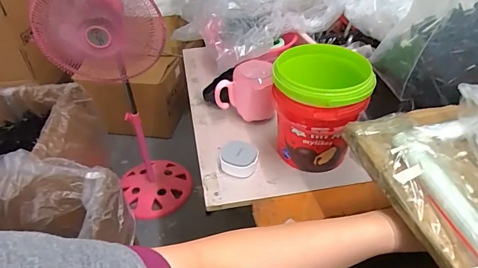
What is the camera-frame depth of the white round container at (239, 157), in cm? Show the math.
Opposite edges: (219, 157), (258, 157)
Physical span parallel to the image plane ~ 6.0 cm
Span in the image = 258 - 219 = 39 px
Focal length ~ 360 px
Distance from the camera = focal length * physical span / span in the image = 360 * 6.0 / 39 = 55.4 cm
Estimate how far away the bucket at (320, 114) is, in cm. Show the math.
Opposite edges: (324, 44), (324, 172)
Physical span parallel to the image plane ~ 19.1 cm
Span in the image = 172 - 44 = 128 px
Distance from the camera = focal length * physical span / span in the image = 360 * 19.1 / 128 = 53.7 cm
